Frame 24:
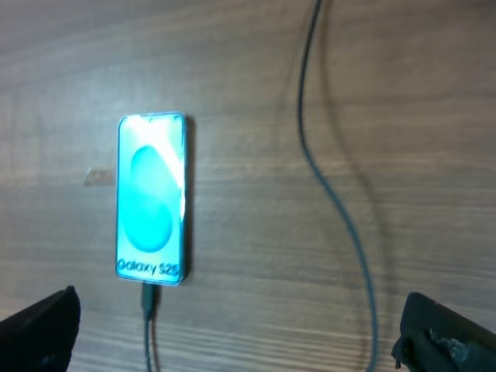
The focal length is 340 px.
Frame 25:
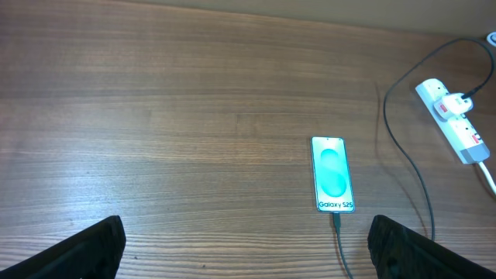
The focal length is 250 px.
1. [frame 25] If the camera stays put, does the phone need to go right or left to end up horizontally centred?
left
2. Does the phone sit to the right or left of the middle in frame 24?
left
